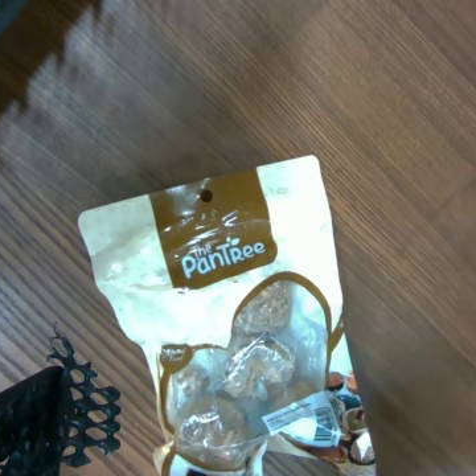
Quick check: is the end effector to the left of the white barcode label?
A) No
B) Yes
B
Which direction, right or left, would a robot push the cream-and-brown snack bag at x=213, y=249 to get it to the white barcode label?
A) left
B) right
B
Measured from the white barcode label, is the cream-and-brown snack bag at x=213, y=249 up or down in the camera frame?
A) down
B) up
B
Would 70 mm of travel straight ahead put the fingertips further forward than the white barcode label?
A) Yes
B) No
B
